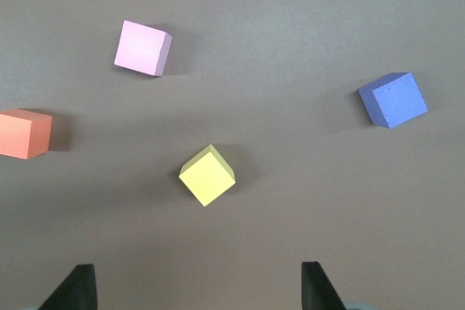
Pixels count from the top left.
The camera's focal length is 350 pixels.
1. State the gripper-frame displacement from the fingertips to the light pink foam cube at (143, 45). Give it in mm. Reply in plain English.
95 millimetres left, 151 millimetres up and 335 millimetres forward to get there.
